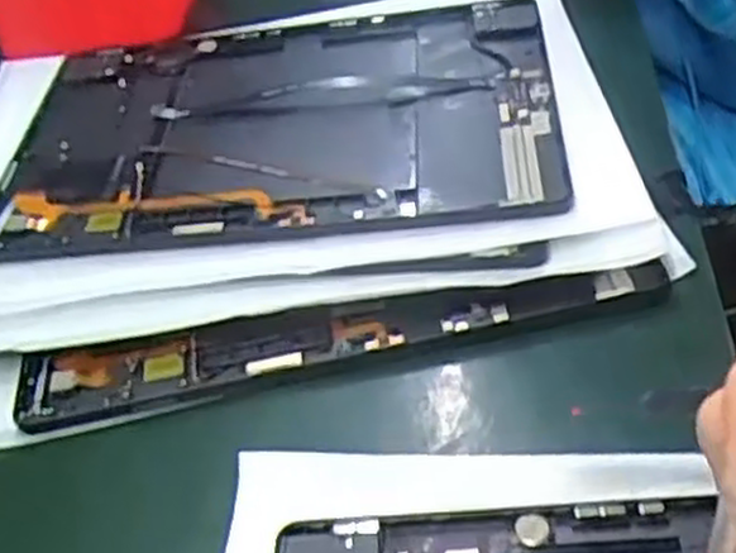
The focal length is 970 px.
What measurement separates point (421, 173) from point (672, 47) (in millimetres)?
403

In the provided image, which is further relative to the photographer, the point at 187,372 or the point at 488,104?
the point at 488,104

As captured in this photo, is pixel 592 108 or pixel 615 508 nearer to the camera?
pixel 615 508

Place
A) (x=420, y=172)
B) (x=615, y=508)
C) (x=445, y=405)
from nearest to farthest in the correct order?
(x=615, y=508) → (x=445, y=405) → (x=420, y=172)

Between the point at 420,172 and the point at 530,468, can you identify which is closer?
the point at 530,468

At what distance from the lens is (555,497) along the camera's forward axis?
0.282 m

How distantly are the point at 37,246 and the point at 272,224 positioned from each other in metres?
0.091

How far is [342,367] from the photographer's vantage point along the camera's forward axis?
338 mm

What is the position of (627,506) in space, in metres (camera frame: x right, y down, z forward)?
(0.073, 0.065, 0.277)

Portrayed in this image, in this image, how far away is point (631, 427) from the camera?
0.995 feet

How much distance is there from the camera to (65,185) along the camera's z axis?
1.315 ft

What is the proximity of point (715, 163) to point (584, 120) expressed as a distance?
233 millimetres

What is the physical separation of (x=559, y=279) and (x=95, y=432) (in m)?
0.168

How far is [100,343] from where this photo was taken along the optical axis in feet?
1.128

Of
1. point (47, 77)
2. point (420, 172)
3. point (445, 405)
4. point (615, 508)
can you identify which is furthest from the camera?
point (47, 77)

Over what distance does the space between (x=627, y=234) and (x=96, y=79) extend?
25.9 centimetres

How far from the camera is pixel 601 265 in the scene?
0.340 meters

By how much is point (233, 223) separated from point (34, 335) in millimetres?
82

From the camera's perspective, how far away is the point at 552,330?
13.40 inches

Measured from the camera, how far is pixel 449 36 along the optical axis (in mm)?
452

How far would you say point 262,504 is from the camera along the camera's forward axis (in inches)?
11.56

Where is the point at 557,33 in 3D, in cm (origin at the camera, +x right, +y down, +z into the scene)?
(9.4, -12.1, 48.3)

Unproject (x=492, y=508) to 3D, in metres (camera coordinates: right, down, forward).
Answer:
(0.036, 0.067, 0.283)
